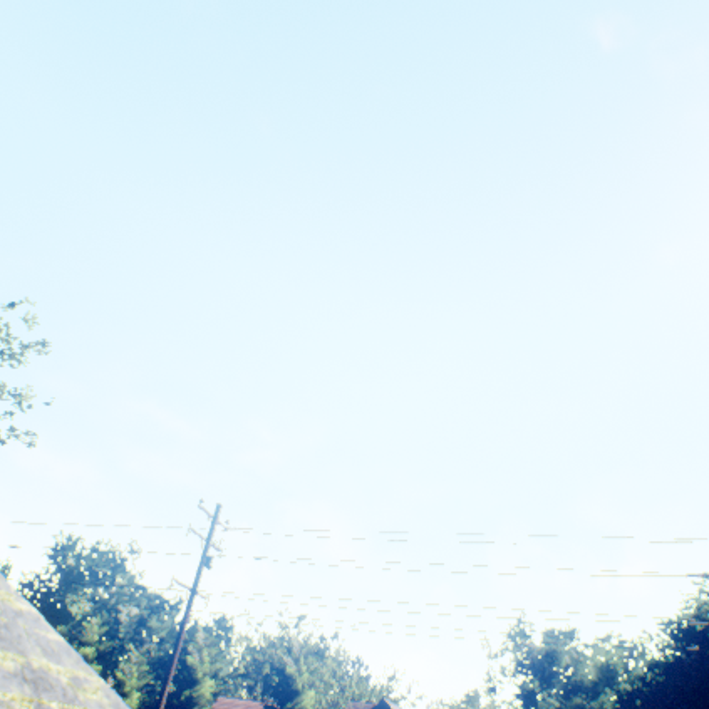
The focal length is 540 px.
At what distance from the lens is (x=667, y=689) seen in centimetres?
5044

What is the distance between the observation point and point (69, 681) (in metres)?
3.70

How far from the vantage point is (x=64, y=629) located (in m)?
37.9

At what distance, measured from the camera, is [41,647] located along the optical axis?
376cm

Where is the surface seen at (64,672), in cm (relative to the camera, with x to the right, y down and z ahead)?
(-210, 233, 374)

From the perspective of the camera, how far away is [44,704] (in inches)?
129

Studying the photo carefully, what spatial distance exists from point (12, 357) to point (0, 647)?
26.8 m

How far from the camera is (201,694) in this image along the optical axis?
97.9 ft

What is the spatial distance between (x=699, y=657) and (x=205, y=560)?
60.5 meters

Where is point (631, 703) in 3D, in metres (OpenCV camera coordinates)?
(30.91, 39.20, 56.22)

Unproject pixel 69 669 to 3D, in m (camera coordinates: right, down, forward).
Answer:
(-2.11, 2.36, 3.83)

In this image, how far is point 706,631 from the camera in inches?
2217

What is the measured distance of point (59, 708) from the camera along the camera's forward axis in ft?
11.0

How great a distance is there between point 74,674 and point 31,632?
45cm

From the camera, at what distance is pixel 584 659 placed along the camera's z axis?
73119 mm
